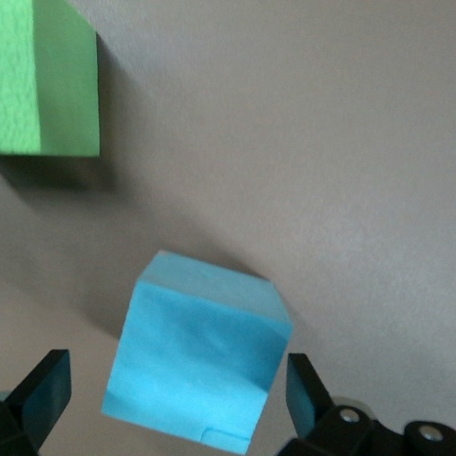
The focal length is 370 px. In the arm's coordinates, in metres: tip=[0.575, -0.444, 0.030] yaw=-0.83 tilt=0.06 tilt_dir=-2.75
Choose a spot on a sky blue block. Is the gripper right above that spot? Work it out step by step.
Sky blue block: pixel (199, 367)
Spot straight below the gripper: (179, 371)
Gap right in the picture ≈ 0.011 m
Gap up in the picture ≈ 0.015 m
Picture right, in the arm's axes = (cos(yaw), sin(yaw)) = (cos(-0.83), sin(-0.83)) = (0.675, -0.738)
Picture up, in the arm's axes = (-sin(yaw), cos(yaw)) = (0.738, 0.675)
Move = gap right · picture right + gap up · picture up = 0.011 · (0.675, -0.738) + 0.015 · (0.738, 0.675) = (0.018, 0.002) m
Target = tip + move = (0.575, -0.444) + (0.018, 0.002) = (0.593, -0.442) m
Length of the move = √(0.018² + 0.002²) = 0.018 m
Lined up (within 0.02 m)? 0.018 < 0.02, so yes
